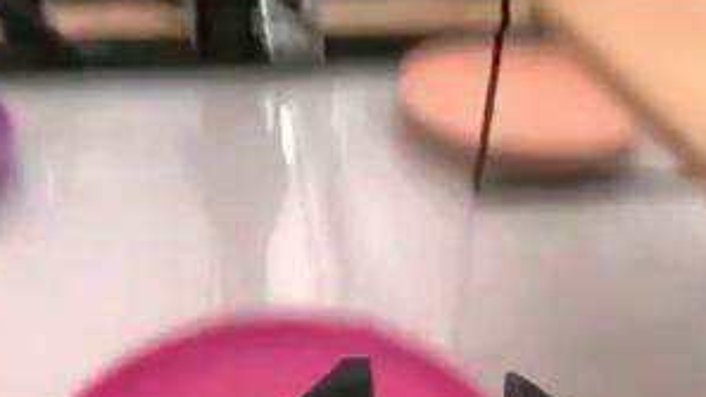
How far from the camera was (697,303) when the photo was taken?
41.9cm

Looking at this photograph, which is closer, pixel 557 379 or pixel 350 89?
pixel 557 379

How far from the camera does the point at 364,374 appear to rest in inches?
3.85

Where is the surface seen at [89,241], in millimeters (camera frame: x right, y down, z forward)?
(-154, 26, 446)

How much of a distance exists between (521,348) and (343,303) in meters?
0.096

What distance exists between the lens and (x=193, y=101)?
0.605m

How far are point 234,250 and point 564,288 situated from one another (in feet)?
0.621

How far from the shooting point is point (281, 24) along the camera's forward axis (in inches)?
26.60

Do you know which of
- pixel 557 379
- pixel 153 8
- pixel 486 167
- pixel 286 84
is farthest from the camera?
pixel 153 8

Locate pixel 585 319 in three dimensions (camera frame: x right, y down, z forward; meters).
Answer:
(0.124, 0.065, 0.405)

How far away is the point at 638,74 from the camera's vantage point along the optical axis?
31.4 centimetres

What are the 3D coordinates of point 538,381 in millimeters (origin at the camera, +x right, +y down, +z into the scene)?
(90, 89, 364)

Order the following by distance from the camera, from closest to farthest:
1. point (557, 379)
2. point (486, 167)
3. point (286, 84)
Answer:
point (557, 379), point (486, 167), point (286, 84)

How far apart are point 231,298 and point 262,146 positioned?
17.0 centimetres

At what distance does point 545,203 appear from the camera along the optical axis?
50.2cm

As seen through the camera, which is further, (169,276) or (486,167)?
(486,167)

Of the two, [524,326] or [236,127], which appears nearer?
[524,326]

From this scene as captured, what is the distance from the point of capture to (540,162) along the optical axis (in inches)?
20.65

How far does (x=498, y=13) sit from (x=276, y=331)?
0.521m

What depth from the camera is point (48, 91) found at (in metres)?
0.609

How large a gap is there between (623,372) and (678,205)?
174 mm

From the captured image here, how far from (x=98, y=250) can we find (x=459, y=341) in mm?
211

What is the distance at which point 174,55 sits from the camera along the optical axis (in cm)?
65.2
